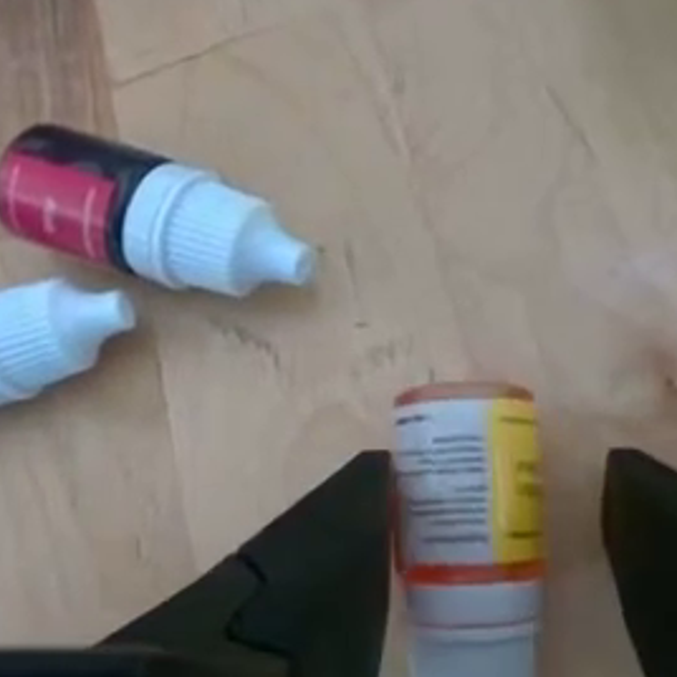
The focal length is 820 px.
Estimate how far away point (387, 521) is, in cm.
9.2
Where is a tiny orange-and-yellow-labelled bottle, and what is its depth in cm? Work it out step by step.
Pixel: (466, 498)
Opposite edges: (406, 590), (545, 583)
Apparent size = sqrt((545 - 406)^2 + (590 - 583)^2) = 139 px
Real size: about 1.7 cm
Distance from the camera = focal length * real size / apparent size = 820 * 1.7 / 139 = 10.0 cm
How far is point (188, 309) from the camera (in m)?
0.13
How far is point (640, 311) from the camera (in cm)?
11.3
